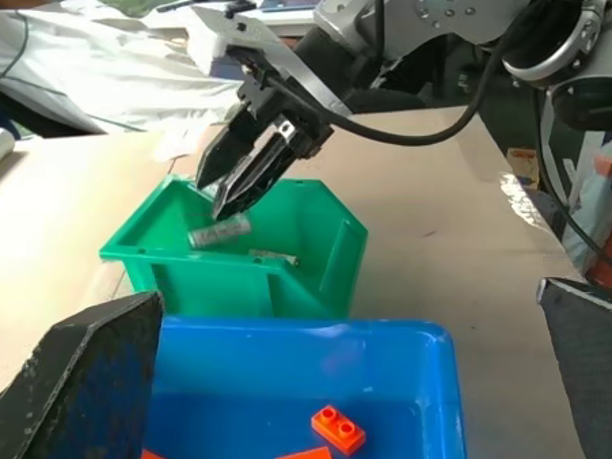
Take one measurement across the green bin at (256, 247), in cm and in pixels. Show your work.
Physical size ≈ 18.8 cm
Opposite edges: (106, 243), (363, 250)
Size in pixels = √((363 − 106)² + (250 − 243)²) = 257 px
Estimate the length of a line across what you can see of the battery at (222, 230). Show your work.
Physical size ≈ 5.1 cm
Opposite edges: (191, 241), (250, 222)
Size in pixels = √((250 − 191)² + (241 − 222)²) = 62 px
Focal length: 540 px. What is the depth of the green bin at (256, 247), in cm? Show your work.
Depth = focal length × physical size ÷ size in pixels = 540 × 18.8 ÷ 257 = 39.5 cm
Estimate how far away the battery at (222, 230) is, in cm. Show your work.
Depth = focal length × physical size ÷ size in pixels = 540 × 5.1 ÷ 62 = 44.4 cm
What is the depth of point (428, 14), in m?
0.31
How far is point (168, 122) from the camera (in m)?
0.95
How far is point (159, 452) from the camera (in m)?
0.31
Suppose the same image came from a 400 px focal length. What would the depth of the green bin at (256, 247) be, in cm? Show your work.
Depth = focal length × physical size ÷ size in pixels = 400 × 18.8 ÷ 257 = 29.3 cm
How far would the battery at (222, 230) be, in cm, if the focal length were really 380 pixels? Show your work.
Depth = focal length × physical size ÷ size in pixels = 380 × 5.1 ÷ 62 = 31.3 cm
